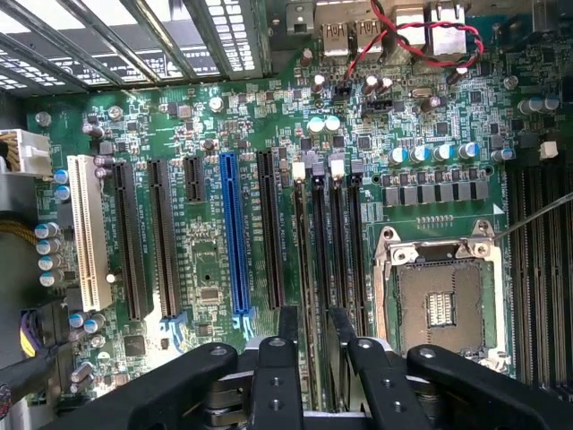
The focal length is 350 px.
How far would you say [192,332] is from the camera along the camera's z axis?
0.211 meters

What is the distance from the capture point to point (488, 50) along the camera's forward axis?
0.203 metres

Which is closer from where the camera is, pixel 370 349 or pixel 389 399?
pixel 389 399

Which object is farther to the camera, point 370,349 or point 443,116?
point 443,116

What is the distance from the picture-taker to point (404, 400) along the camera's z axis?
78 mm

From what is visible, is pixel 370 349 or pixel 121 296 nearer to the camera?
pixel 370 349

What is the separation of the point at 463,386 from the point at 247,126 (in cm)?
16.6

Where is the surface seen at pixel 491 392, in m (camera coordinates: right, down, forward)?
(0.049, 0.042, 0.084)

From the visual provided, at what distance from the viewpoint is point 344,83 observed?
0.602ft

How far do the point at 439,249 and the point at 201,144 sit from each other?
0.500ft

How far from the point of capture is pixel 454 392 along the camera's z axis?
0.306 feet

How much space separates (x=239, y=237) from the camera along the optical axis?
0.662ft

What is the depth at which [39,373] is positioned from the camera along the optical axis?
0.501 feet

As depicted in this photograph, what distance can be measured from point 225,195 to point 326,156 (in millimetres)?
63

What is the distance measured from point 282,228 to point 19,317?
15.4 cm

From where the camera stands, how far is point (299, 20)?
0.573 feet

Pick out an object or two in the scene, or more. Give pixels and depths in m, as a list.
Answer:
- ram [304,261]: 0.207 m
- CPU socket [439,299]: 0.208 m

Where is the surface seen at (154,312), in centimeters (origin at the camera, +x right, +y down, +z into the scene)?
(-7.9, 5.6, 21.0)
